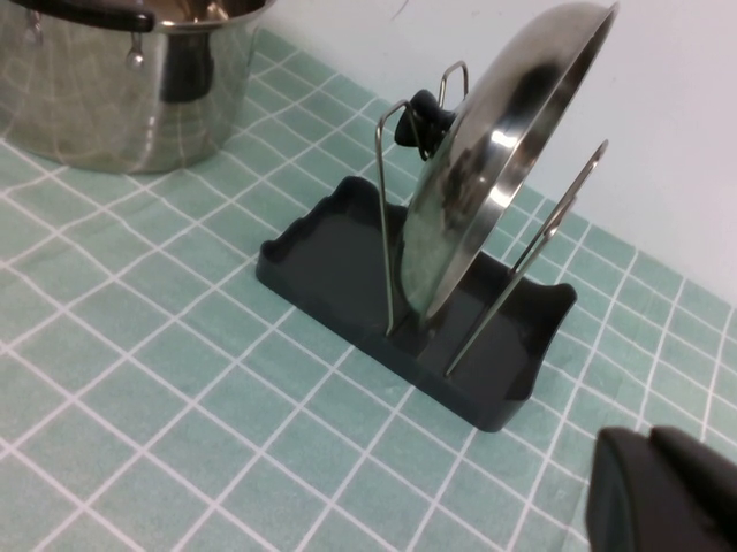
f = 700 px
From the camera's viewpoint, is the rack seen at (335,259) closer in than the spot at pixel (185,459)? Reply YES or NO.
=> NO
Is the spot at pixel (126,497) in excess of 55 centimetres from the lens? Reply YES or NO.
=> NO
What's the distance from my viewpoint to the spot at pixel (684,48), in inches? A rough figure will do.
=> about 21 inches
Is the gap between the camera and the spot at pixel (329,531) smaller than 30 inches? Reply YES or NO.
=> YES
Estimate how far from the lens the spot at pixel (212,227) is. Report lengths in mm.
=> about 498 millimetres
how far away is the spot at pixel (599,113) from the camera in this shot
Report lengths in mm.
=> about 601 millimetres
